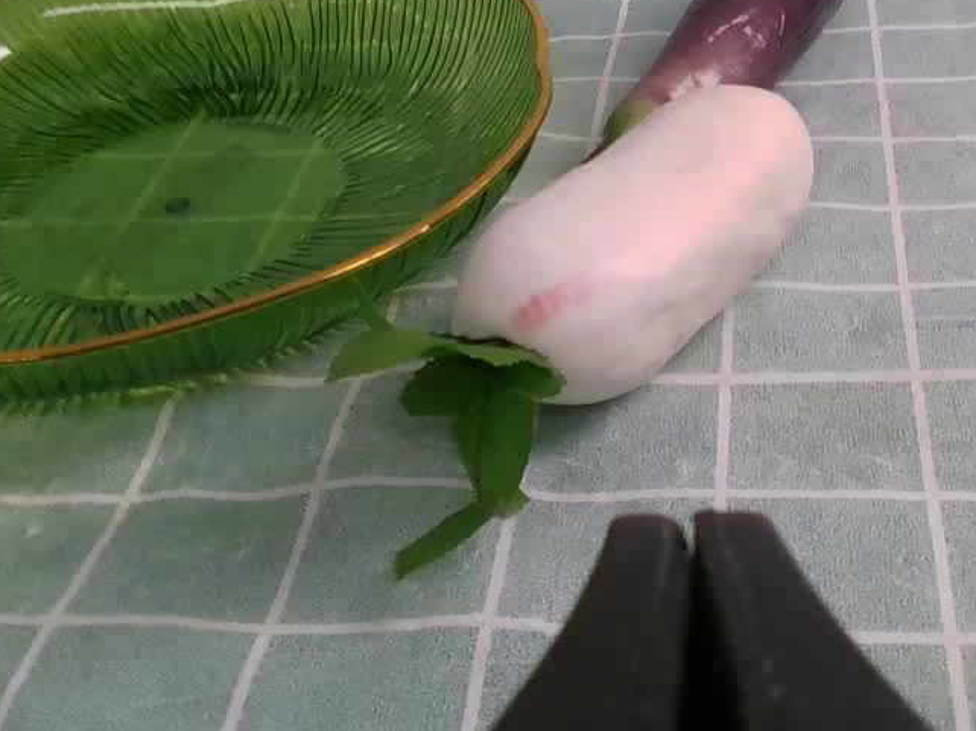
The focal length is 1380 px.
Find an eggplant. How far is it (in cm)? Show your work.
Location: (768, 0)
Edges: (686, 9), (782, 76)
Size in pixels = √((782 - 686)² + (76 - 9)²) = 117 px
True size ≈ 3.9 cm
Depth = focal length · true size / size in pixels = 1380 · 3.9 / 117 = 46.0 cm
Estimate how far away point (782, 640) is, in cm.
9.2
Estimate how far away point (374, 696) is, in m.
0.283
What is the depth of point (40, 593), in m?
0.313
